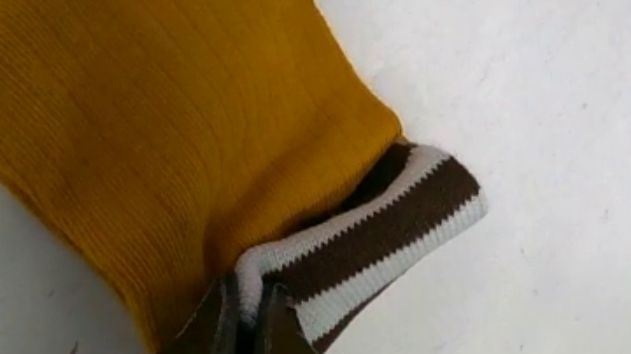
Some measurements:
- distance from fingertips to the sock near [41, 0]? Answer in a sentence.
- The sock sits 73 mm from the gripper's fingertips.
